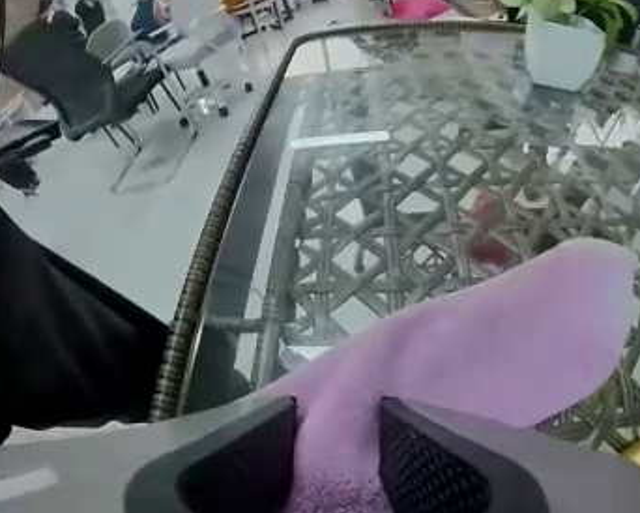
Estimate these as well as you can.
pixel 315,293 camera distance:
15 cm
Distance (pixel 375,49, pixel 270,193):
26 cm
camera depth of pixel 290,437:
9 cm
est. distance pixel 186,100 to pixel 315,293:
231 cm
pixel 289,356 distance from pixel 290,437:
5 cm
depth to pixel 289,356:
14 cm
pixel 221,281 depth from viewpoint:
17 cm
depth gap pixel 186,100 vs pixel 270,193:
166 cm
